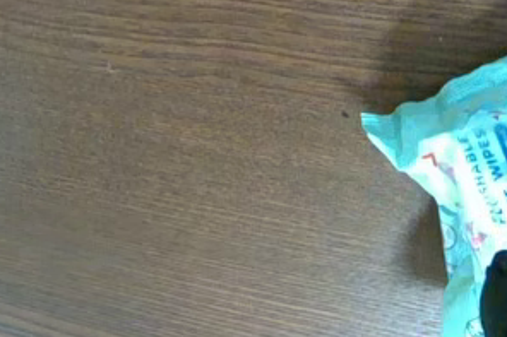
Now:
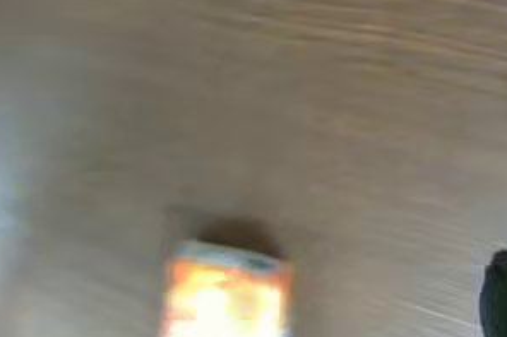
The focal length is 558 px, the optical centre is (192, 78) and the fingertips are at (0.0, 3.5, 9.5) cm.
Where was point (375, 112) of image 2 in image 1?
[220, 121]
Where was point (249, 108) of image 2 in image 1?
[102, 127]
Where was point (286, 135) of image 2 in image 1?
[140, 151]
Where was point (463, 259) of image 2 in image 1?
[308, 251]
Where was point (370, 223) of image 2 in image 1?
[225, 227]
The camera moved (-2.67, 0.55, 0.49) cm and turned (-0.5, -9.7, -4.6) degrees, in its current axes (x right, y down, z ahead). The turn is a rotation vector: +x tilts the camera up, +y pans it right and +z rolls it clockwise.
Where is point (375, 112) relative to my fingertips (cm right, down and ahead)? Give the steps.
Match in image 1: (220, 121)
Lens distortion: small
Corrected for the turn = (220, 121) rotated by (0.5, 9.7, 4.6) degrees = (313, 123)
Disparity in x = 313 - 375 = -62 px
Pixels from centre = 313 - 192 = 121 px
Depth = (focal length · move right - pixels from centre · move ahead) / disparity = (558 · (-2.67) - 121 · 0.49) / (-62) = (-1489.86 - 59.29) / (-62) = -1549.15 / (-62) = 25.0 cm
Right of the camera = (x - centre x) · depth / focal length = (375 - 192) · 25.0 / 558 = 8.2 cm
Down from the camera = (y - centre y) · depth / focal length = (112 - 78) · 25.0 / 558 = 1.5 cm
From the fingertips = (right, down, depth) - fingertips = (8.2, 1.5, 25.0) - (0.0, 3.5, 9.5) = (8.2, -2.0, 15.5) cm
Between the fingers? no
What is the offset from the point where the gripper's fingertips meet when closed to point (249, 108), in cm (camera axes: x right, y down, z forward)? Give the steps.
Match in image 1: (102, 127)
Lens distortion: small
Corrected for the turn = (102, 127) rotated by (0.5, 9.7, 4.6) degrees = (194, 118)
Disparity in x = 194 - 249 = -55 px
Pixels from centre = 194 - 192 = 2 px
Depth = (focal length · move right - pixels from centre · move ahead) / disparity = (558 · (-2.67) - 2 · 0.49) / (-55) = (-1489.86 - 0.98) / (-55) = -1490.84 / (-55) = 27.1 cm
Right of the camera = (x - centre x) · depth / focal length = (249 - 192) · 27.1 / 558 = 2.8 cm
Down from the camera = (y - centre y) · depth / focal length = (108 - 78) · 27.1 / 558 = 1.5 cm
From the fingertips = (right, down, depth) - fingertips = (2.8, 1.5, 27.1) - (0.0, 3.5, 9.5) = (2.8, -2.0, 17.6) cm
Between the fingers? no
